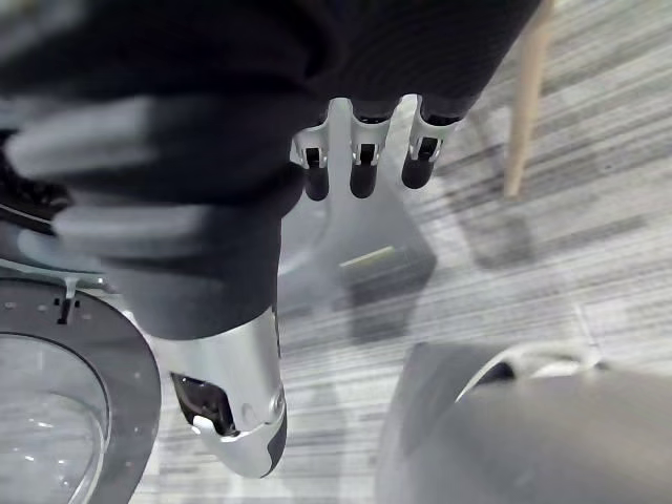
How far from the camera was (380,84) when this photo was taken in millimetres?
54

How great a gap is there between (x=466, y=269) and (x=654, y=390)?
530mm

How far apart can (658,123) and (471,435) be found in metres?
0.720

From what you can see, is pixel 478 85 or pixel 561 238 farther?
pixel 561 238

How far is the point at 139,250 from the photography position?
0.047 metres

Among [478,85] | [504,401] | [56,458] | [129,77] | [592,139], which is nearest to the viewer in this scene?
[129,77]

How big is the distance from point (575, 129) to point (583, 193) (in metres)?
0.129

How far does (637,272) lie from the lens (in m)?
0.484

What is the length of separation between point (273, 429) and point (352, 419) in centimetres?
61.1

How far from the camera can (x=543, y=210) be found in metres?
0.567

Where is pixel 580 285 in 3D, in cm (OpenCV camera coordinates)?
(41.2, 3.4, 51.4)

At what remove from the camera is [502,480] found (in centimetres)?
8.5

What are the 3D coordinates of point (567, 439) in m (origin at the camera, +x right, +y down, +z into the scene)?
(0.068, 0.049, 0.088)

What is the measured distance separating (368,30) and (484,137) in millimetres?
721

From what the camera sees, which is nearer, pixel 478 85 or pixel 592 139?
pixel 478 85

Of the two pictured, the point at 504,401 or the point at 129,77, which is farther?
the point at 504,401

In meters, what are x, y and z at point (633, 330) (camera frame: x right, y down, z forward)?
(0.460, 0.100, 0.469)

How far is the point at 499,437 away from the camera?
98 millimetres

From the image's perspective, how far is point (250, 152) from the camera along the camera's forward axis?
43 mm

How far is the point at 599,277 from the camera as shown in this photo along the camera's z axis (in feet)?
1.657

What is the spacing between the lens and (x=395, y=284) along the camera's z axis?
65.6cm

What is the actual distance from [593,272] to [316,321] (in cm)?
51.6

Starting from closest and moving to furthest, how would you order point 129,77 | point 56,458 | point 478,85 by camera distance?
1. point 129,77
2. point 478,85
3. point 56,458
